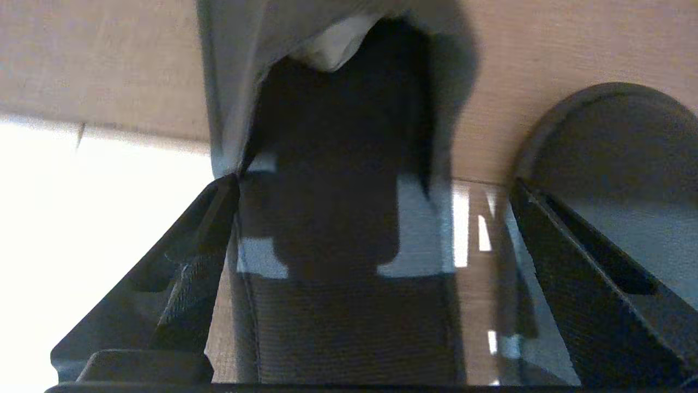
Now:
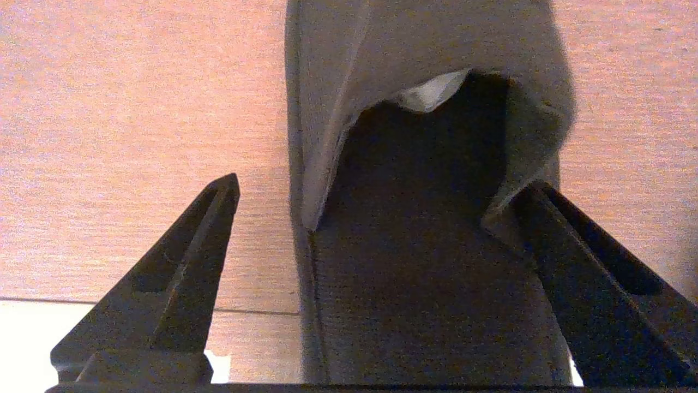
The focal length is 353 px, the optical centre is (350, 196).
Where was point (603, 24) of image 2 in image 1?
out of view
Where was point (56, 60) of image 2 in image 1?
out of view
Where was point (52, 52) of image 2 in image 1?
out of view
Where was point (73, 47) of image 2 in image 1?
out of view
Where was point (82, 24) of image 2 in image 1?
out of view
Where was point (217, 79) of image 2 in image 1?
out of view
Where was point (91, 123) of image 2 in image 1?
out of view
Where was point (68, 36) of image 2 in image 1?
out of view
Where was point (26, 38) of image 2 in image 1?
out of view
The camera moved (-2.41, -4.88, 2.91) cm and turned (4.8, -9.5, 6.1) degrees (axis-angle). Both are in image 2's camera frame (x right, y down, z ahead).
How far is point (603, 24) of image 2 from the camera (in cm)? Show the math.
Match in image 1: out of view, so can't triangulate
Depth by eye ≈ 17.2 cm
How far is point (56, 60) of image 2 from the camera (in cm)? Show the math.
Match in image 1: out of view, so can't triangulate
Depth by eye ≈ 17.8 cm
